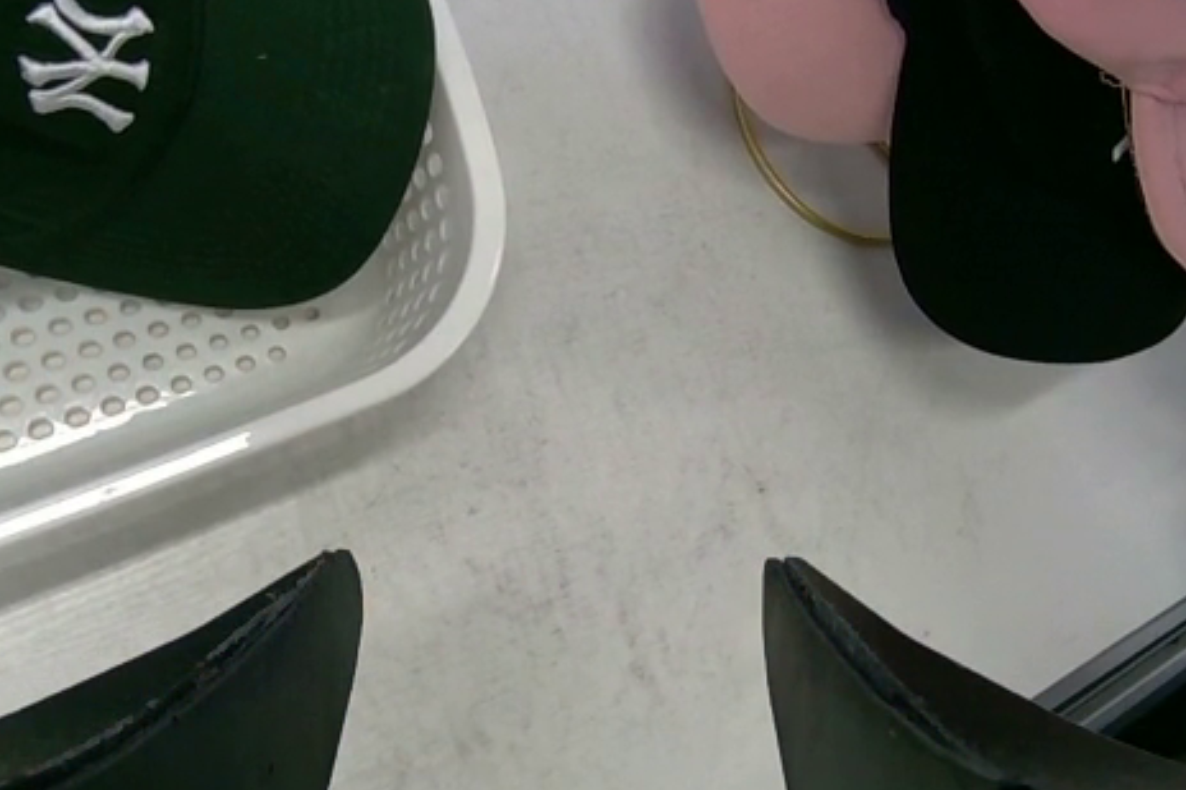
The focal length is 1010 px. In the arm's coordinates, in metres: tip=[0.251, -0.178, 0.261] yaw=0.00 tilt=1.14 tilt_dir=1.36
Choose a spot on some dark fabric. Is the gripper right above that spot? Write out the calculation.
Dark fabric: pixel (1031, 256)
Where the gripper would land: (311, 631)
Error right in the picture ~ 0.262 m
Error up in the picture ~ 0.154 m
Picture right, in the arm's axes = (cos(yaw), sin(yaw)) = (cos(0.00), sin(0.00)) = (1.000, 0.000)
Picture up, in the arm's axes = (-sin(yaw), cos(yaw)) = (0.000, 1.000)
Move = error right * picture right + error up * picture up = 0.262 * (1.000, 0.000) + 0.154 * (0.000, 1.000) = (0.262, 0.154) m
Target = tip + move = (0.251, -0.178) + (0.262, 0.154) = (0.513, -0.024) m
Length of the move = sqrt(0.262**2 + 0.154**2) = 0.304 m
Lined up (within 0.02 m)? 0.304 >= 0.02, so no
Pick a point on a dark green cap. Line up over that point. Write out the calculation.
Dark green cap: pixel (111, 62)
Where the gripper would land: (311, 631)
Error right in the picture ~ -0.080 m
Error up in the picture ~ 0.143 m
Picture right, in the arm's axes = (cos(yaw), sin(yaw)) = (cos(0.00), sin(0.00)) = (1.000, 0.000)
Picture up, in the arm's axes = (-sin(yaw), cos(yaw)) = (0.000, 1.000)
Move = error right * picture right + error up * picture up = -0.080 * (1.000, 0.000) + 0.143 * (0.000, 1.000) = (-0.080, 0.143) m
Target = tip + move = (0.251, -0.178) + (-0.080, 0.143) = (0.171, -0.035) m
Length of the move = sqrt((-0.080)**2 + 0.143**2) = 0.164 m
Lined up already (within 0.02 m)? 0.164 >= 0.02, so no
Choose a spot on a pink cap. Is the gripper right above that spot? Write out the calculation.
Pink cap: pixel (793, 6)
Where the gripper would land: (311, 631)
Error right in the picture ~ 0.150 m
Error up in the picture ~ 0.239 m
Picture right, in the arm's axes = (cos(yaw), sin(yaw)) = (cos(0.00), sin(0.00)) = (1.000, 0.000)
Picture up, in the arm's axes = (-sin(yaw), cos(yaw)) = (0.000, 1.000)
Move = error right * picture right + error up * picture up = 0.150 * (1.000, 0.000) + 0.239 * (0.000, 1.000) = (0.150, 0.239) m
Target = tip + move = (0.251, -0.178) + (0.150, 0.239) = (0.401, 0.061) m
Length of the move = sqrt(0.150**2 + 0.239**2) = 0.282 m
Lined up (within 0.02 m)? 0.282 >= 0.02, so no
